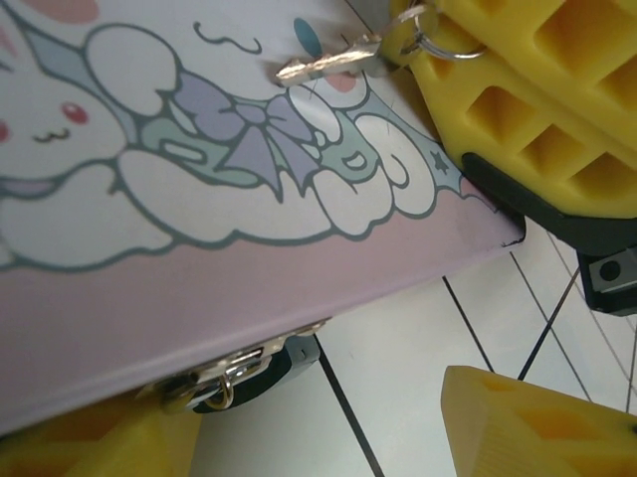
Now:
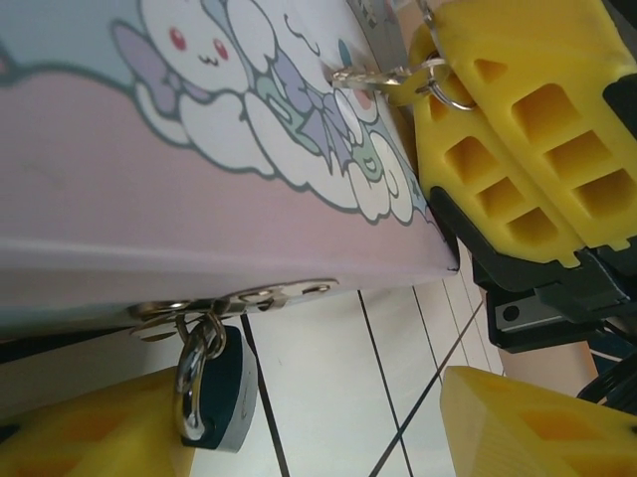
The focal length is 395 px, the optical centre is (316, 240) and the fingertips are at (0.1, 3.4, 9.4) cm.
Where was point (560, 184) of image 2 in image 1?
[630, 118]
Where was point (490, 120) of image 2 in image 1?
[509, 61]
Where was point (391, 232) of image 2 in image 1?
[396, 235]
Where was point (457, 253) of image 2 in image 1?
[520, 220]
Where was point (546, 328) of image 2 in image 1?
out of view
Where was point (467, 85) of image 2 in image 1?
[466, 26]
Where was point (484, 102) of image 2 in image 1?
[494, 41]
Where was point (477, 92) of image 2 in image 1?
[481, 31]
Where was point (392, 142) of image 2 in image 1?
[395, 116]
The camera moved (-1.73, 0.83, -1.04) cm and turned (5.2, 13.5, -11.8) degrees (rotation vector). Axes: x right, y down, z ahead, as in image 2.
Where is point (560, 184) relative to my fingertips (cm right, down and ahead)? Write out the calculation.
Same point in image 1: (630, 118)
Lens distortion: small
Without the rotation = (630, 118) rotated by (-5.2, -13.5, 11.8) degrees = (508, 218)
Disparity in x = 508 - 560 = -52 px
Pixels from centre = 508 - 316 = 192 px
Depth = (focal length · move right - pixels from centre · move ahead) / disparity = (395 · (-1.73) - 192 · (-1.04)) / (-52) = (-683.35 - (-199.68)) / (-52) = -483.67 / (-52) = 9.3 cm
Right of the camera = (x - centre x) · depth / focal length = (560 - 316) · 9.3 / 395 = 5.7 cm
Down from the camera = (y - centre y) · depth / focal length = (184 - 240) · 9.3 / 395 = -1.3 cm
Offset = (right, down, depth) - fingertips = (5.7, -1.3, 9.3) - (0.1, 3.4, 9.4) = (5.6, -4.7, -0.1) cm
Between the fingers? no
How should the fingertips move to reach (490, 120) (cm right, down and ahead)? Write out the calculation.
Same point in image 1: (509, 61)
Lens distortion: small
Without the rotation = (509, 61) rotated by (-5.2, -13.5, 11.8) degrees = (425, 145)
Disparity in x = 425 - 490 = -65 px
Pixels from centre = 425 - 316 = 109 px
Depth = (focal length · move right - pixels from centre · move ahead) / disparity = (395 · (-1.73) - 109 · (-1.04)) / (-65) = (-683.35 - (-113.36)) / (-65) = -569.99 / (-65) = 8.8 cm
Right of the camera = (x - centre x) · depth / focal length = (490 - 316) · 8.8 / 395 = 3.9 cm
Down from the camera = (y - centre y) · depth / focal length = (120 - 240) · 8.8 / 395 = -2.7 cm
Offset = (right, down, depth) - fingertips = (3.9, -2.7, 8.8) - (0.1, 3.4, 9.4) = (3.8, -6.1, -0.6) cm
Between the fingers? no
